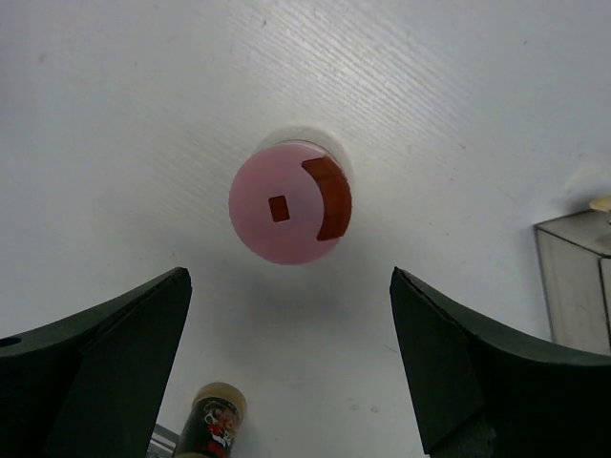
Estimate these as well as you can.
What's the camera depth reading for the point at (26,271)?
26.3 cm.
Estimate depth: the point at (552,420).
5.7 cm.
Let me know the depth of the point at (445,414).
9.3 cm.
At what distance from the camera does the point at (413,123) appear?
23.1 cm.
